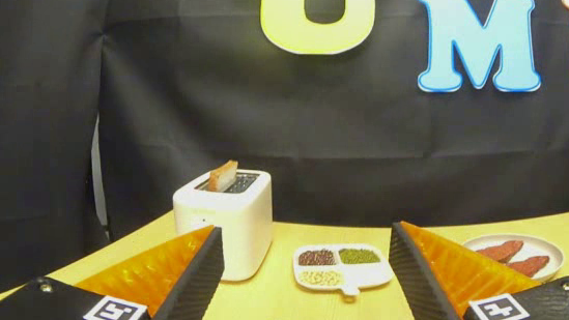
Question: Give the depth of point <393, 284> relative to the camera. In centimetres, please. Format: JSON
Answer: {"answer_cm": 47.0}

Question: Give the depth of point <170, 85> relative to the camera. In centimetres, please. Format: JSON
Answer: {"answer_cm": 78.5}

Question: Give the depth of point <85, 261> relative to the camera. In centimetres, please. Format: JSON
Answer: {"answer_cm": 46.8}

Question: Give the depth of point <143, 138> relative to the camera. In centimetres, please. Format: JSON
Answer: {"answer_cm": 82.4}

